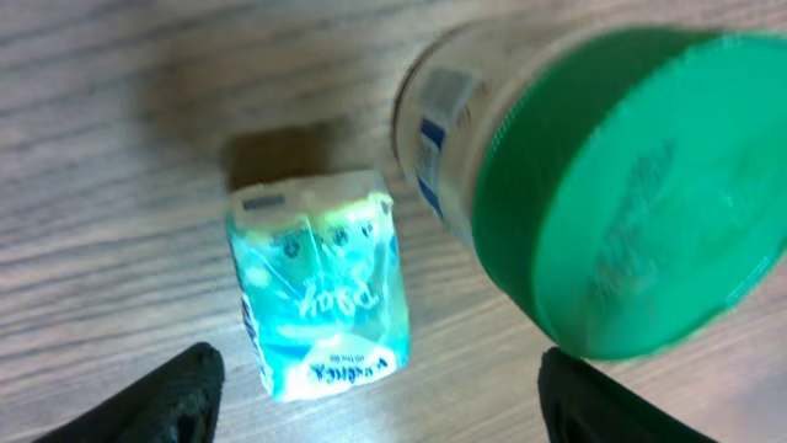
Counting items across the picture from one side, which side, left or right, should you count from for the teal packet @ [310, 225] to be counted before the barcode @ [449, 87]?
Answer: left
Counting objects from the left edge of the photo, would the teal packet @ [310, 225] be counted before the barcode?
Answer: yes
